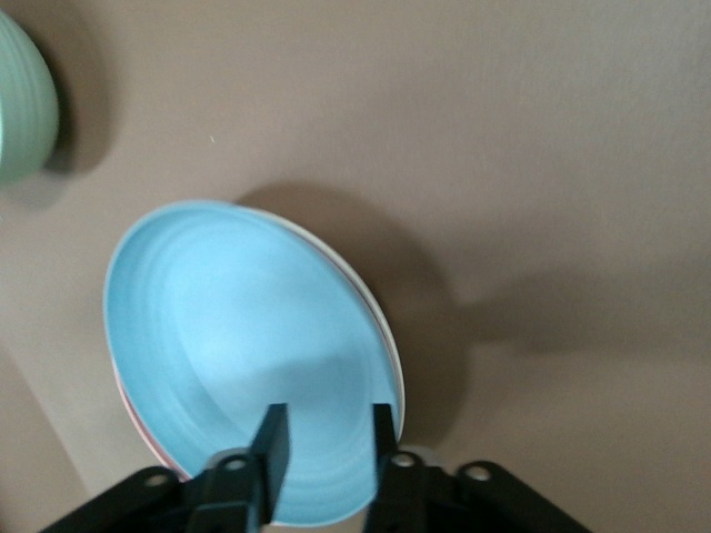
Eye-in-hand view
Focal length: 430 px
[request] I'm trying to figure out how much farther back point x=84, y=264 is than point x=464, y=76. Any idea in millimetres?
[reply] 147
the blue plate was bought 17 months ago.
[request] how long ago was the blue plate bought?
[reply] it was bought 17 months ago.
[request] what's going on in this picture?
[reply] a black two-fingered gripper is over a blue plate stacked on other dishes, with a ridged mint green piece partly in view at the upper left.
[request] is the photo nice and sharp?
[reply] no, it's a bit blurry
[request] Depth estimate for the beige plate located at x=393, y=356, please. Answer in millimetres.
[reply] 191
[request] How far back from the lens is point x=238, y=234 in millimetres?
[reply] 216
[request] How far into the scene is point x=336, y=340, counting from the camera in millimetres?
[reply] 211
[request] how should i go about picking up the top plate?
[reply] grip it gently by the rim and lift slowly so the dishes underneath don't shift.
